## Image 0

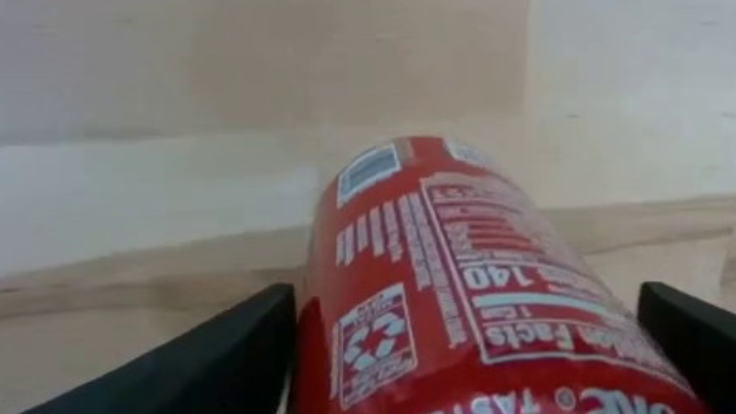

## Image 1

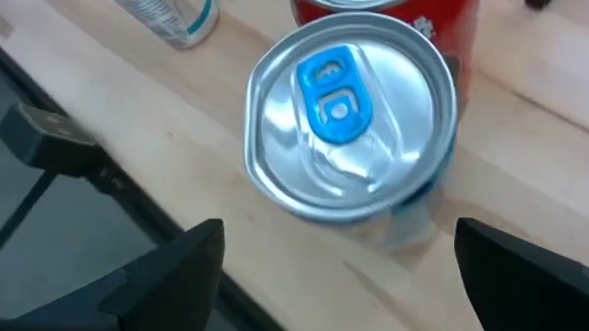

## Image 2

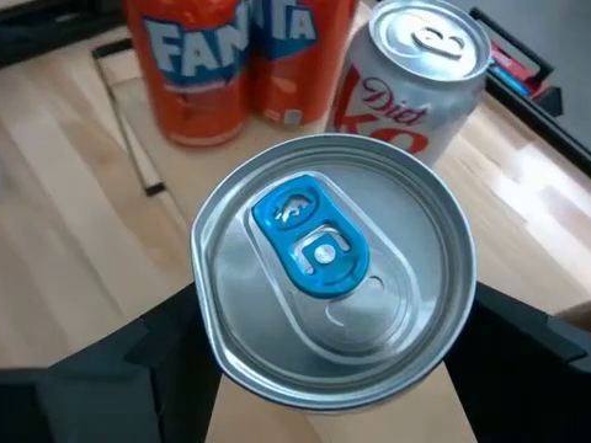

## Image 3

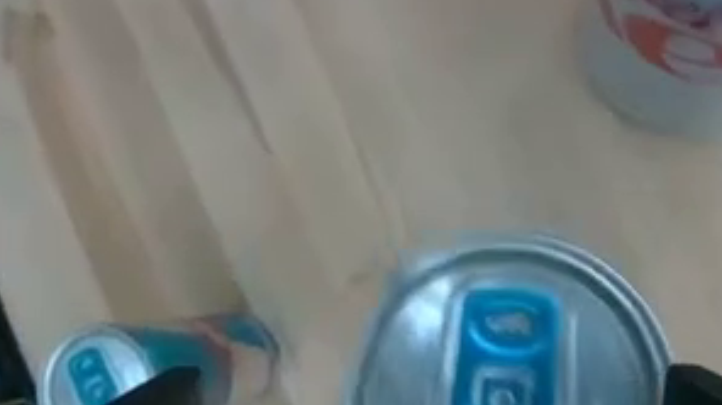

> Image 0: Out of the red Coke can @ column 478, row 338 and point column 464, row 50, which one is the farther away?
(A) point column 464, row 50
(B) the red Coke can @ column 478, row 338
A
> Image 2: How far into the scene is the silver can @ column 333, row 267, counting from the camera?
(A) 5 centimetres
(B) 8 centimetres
B
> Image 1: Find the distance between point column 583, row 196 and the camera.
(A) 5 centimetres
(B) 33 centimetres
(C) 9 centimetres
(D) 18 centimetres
D
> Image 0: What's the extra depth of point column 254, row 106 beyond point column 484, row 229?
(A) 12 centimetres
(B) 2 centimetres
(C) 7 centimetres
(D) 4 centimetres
C
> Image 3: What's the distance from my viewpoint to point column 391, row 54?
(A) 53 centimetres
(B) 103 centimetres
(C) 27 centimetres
C
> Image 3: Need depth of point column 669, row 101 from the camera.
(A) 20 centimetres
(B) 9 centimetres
A
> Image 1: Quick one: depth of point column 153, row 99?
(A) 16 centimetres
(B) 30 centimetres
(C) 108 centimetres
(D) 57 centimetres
B
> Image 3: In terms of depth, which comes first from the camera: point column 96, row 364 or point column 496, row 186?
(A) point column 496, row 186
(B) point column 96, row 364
A
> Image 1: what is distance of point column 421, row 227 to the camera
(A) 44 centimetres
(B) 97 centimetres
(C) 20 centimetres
C
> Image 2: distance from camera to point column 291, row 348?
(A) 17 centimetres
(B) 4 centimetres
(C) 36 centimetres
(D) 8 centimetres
D
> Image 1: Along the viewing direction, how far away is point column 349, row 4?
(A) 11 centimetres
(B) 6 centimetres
A
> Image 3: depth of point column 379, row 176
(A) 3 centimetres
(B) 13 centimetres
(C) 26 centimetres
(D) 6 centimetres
C
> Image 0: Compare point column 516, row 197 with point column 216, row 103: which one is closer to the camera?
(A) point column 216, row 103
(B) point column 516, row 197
B
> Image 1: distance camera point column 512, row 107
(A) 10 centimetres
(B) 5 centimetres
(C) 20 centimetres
C
